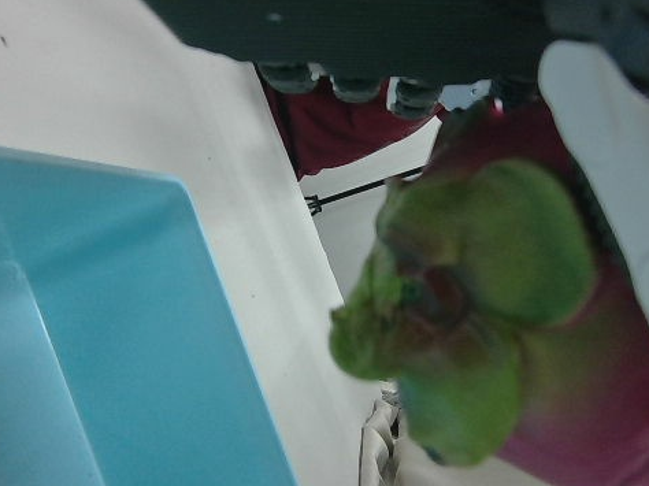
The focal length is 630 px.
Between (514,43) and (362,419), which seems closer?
(514,43)

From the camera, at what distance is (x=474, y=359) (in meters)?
0.11

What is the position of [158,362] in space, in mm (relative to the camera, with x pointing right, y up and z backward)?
(-90, -65, -352)

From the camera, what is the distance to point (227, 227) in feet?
2.56

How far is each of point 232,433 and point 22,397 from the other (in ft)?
0.35

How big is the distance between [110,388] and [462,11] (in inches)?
12.75

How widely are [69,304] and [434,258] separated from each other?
299 millimetres

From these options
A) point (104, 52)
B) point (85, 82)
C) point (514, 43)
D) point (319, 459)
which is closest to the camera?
point (514, 43)

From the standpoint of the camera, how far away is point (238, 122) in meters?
1.06

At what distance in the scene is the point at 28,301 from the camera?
358 millimetres

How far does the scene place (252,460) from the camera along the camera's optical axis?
0.34 metres

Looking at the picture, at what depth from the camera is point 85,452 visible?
0.36 metres

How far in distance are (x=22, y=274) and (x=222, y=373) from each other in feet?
0.41

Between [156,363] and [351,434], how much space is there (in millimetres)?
719

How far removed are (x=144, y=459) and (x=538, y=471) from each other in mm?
293

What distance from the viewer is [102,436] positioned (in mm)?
361

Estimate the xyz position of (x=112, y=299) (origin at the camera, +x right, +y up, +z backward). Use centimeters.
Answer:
(-11.6, -3.1, -35.5)

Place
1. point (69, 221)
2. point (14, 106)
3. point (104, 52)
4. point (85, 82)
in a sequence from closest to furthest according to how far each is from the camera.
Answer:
point (69, 221) < point (14, 106) < point (85, 82) < point (104, 52)

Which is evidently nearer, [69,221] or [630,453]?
[630,453]

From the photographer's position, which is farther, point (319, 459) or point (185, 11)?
point (319, 459)

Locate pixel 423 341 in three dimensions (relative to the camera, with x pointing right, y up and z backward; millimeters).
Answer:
(18, -17, -111)

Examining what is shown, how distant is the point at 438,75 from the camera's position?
0.11 m

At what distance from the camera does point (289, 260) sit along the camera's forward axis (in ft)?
3.43
